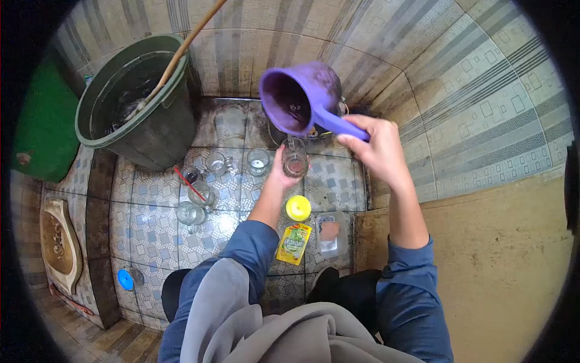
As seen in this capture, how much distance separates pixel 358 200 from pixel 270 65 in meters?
0.679

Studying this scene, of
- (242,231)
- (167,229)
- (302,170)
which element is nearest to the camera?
(242,231)

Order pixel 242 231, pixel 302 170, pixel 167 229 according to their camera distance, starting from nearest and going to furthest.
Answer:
1. pixel 242 231
2. pixel 302 170
3. pixel 167 229

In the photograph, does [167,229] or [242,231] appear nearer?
[242,231]

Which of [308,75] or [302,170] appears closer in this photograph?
[308,75]

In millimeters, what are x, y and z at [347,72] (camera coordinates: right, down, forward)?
(204, -442, 600)

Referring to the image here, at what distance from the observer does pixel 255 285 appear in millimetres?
281

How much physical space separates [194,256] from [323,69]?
71.5cm

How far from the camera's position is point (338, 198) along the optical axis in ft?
2.605

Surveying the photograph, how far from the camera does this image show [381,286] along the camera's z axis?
290mm

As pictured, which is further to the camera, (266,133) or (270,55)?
(266,133)

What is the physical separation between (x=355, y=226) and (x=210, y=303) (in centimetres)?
64.6

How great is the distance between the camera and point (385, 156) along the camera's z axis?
0.712 ft

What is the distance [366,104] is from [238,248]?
83.2 cm

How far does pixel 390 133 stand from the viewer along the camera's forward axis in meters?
0.211

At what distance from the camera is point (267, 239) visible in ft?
1.225

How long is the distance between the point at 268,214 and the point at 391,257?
275 millimetres

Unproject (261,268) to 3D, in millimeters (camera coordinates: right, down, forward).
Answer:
(-62, 152, 320)

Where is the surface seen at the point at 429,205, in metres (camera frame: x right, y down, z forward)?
(0.333, 0.046, 0.373)

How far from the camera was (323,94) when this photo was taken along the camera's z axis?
28.9cm

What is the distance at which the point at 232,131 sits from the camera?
73.1 cm

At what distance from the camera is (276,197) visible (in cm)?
43.7

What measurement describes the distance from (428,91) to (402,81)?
0.486 feet
